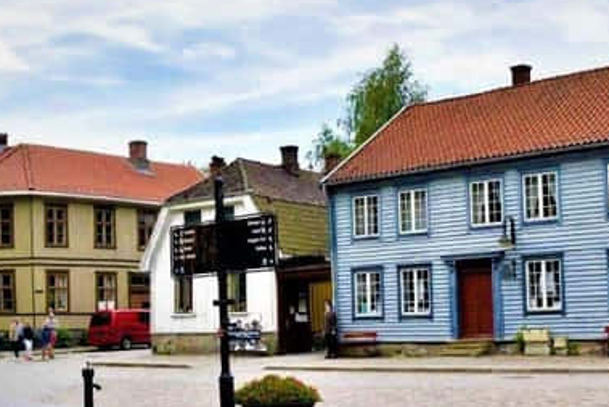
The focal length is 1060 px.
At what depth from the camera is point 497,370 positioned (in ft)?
82.4

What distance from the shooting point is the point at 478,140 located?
111 ft

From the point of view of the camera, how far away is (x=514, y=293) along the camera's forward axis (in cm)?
3142

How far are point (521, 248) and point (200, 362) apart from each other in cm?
1121

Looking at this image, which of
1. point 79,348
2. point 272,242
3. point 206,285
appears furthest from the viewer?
point 79,348

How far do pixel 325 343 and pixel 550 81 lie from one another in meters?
12.6

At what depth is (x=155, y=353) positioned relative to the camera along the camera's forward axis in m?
44.0

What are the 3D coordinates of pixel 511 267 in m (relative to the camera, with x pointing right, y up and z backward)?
(6.24, -1.94, -31.54)

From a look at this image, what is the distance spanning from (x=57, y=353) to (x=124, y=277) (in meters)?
11.6

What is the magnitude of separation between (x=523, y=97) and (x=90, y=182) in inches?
1236

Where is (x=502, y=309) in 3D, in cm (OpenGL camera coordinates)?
(598, -321, -3165)

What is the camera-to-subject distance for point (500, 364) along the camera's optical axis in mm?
27662

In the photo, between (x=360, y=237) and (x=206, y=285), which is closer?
(x=360, y=237)

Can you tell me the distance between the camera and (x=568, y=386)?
64.7 feet

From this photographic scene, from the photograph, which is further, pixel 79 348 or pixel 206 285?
pixel 79 348

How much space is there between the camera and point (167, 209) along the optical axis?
44478 mm

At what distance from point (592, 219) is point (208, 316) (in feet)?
57.3

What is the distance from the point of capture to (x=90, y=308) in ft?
192

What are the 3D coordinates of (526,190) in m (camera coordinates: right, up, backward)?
(6.68, 0.38, -31.66)

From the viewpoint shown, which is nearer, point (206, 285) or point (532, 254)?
point (532, 254)

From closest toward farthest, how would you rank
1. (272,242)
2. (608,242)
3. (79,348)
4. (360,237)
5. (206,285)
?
(272,242) < (608,242) < (360,237) < (206,285) < (79,348)

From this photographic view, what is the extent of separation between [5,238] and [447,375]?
37.6 meters

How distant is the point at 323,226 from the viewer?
45.6 metres
